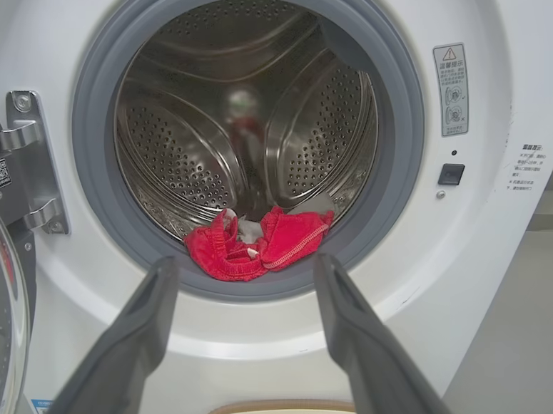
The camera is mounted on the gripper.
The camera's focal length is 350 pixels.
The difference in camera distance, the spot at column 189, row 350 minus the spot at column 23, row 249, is 0.13 metres.
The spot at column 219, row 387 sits 0.44 metres from the camera.
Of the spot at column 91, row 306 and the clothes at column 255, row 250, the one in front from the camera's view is the spot at column 91, row 306.
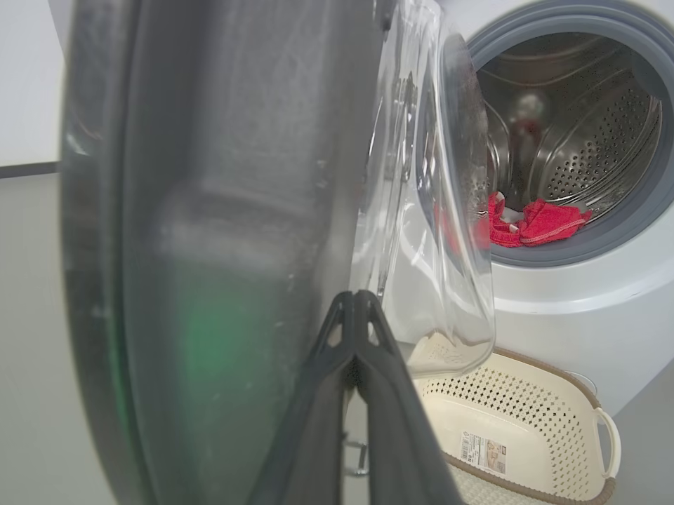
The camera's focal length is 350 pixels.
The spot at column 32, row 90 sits 1.20 metres from the camera.
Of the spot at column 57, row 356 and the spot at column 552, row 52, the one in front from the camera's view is the spot at column 552, row 52.
